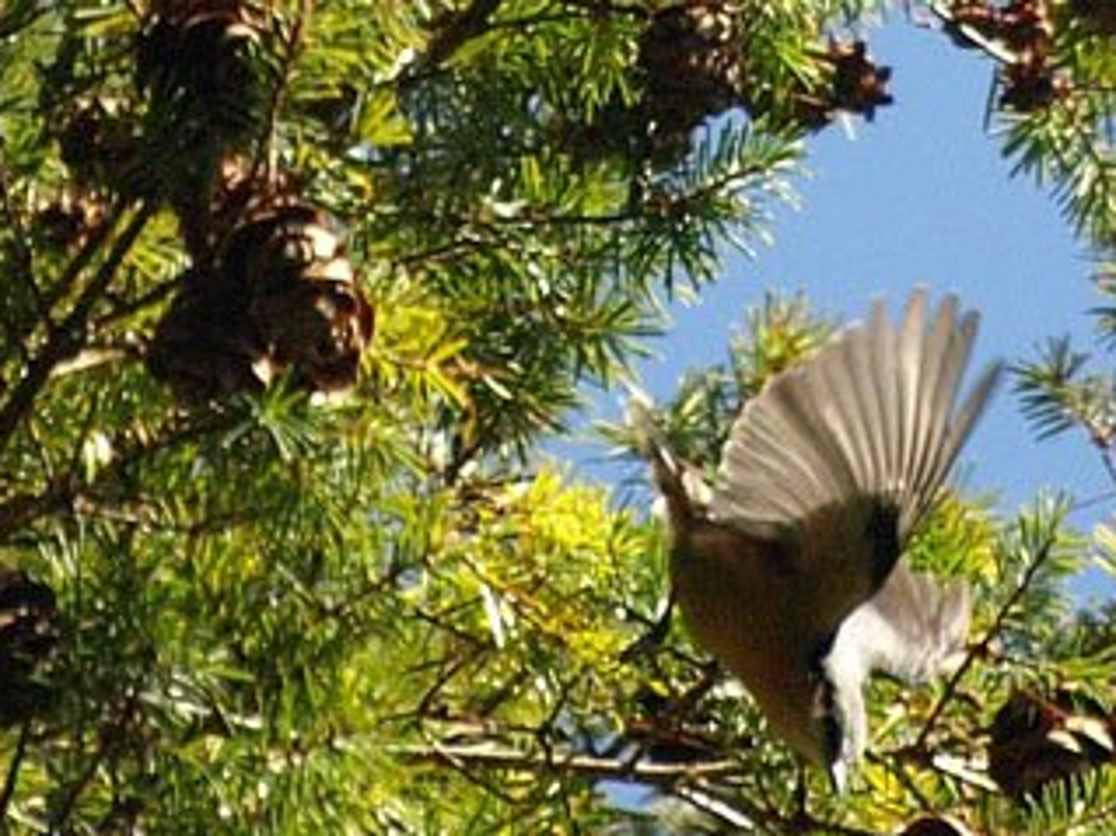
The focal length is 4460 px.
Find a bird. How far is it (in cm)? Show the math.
Pixel: (830, 526)
Opposite edges: (771, 729), (914, 292)
Apparent size = √((914 - 771)² + (729 - 292)²) = 460 px
Actual size ≈ 11.0 cm
Distance = focal length × actual size / apparent size = 4460 × 11.0 / 460 = 106.7 cm
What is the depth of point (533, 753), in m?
1.10
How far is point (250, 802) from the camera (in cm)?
97.5
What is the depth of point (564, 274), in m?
1.11
